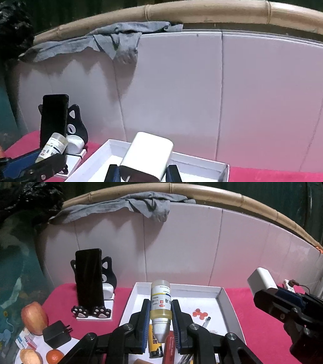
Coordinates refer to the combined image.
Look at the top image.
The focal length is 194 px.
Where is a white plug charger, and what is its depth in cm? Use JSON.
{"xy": [148, 155], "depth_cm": 11.9}
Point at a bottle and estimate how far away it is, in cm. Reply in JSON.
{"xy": [55, 146], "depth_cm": 18.3}
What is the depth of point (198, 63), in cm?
29.5
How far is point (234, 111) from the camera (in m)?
0.306
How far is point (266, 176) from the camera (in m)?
0.307
